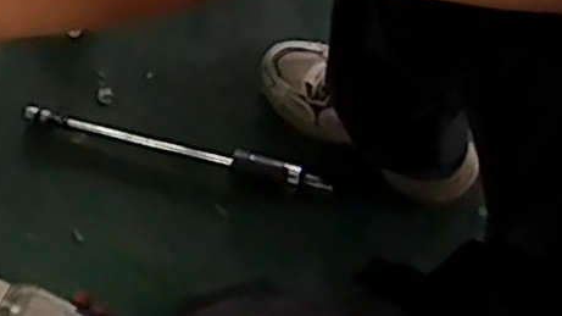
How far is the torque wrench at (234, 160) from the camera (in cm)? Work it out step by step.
Edge pixels: (24, 106), (333, 187)
Real size across the view ≈ 37.6 cm
Apparent size = √((333 − 24)² + (187 − 106)²) = 319 px
Focal length ≈ 830 px
Depth = focal length × real size ÷ apparent size = 830 × 37.6 ÷ 319 = 97.8 cm
